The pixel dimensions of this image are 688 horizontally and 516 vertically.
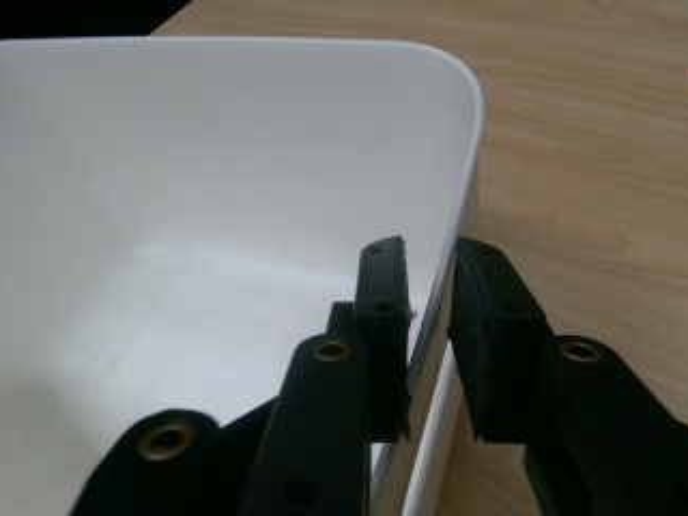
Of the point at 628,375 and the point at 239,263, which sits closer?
the point at 628,375

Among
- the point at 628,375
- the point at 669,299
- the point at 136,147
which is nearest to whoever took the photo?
the point at 628,375

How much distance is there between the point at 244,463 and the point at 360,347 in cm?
2.2

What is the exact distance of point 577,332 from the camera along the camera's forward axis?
22.8 cm

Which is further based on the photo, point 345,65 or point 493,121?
point 493,121

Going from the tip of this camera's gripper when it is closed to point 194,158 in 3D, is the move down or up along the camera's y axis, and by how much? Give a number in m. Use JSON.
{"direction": "up", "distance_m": 0.058}

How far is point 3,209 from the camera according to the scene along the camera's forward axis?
0.874 ft

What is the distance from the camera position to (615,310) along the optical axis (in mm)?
229

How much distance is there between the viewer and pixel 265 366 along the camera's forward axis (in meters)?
0.251

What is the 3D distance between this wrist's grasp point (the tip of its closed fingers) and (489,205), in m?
0.193

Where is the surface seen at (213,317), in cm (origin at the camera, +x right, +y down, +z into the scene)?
(-7.5, 3.4, 27.8)

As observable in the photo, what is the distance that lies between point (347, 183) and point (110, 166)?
0.484 ft

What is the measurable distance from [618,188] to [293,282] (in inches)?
7.96

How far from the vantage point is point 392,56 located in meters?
0.162

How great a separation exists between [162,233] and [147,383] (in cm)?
9.3

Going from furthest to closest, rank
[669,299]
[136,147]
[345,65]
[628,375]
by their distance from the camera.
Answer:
[136,147]
[669,299]
[345,65]
[628,375]

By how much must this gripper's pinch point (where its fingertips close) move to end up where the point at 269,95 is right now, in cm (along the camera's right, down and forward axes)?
(-4.9, -7.4, 8.6)

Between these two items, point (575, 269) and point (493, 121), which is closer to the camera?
point (575, 269)

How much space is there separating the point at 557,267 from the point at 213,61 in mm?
200

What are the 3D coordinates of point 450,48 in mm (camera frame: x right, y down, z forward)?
(90, -178, 389)

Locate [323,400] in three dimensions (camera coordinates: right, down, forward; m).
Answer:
(-0.003, 0.018, 0.061)

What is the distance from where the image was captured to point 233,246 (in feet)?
0.936

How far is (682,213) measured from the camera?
0.248 m

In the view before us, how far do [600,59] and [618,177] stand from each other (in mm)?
121

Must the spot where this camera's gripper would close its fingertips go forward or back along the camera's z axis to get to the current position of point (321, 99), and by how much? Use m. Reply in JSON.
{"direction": "forward", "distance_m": 0.077}

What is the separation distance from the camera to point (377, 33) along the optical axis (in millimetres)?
428

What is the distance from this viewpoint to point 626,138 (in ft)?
0.945
